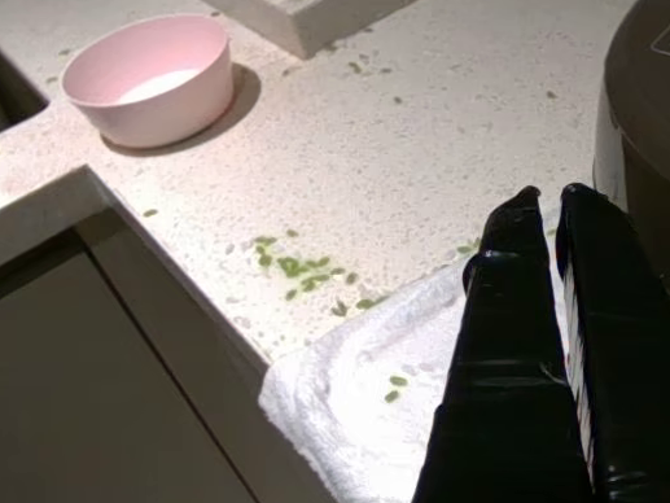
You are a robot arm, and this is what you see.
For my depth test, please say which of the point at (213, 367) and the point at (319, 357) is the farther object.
point at (213, 367)

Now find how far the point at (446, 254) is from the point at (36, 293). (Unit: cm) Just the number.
35.0

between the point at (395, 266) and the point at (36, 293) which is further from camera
point at (36, 293)

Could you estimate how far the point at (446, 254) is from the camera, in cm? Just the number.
45.6

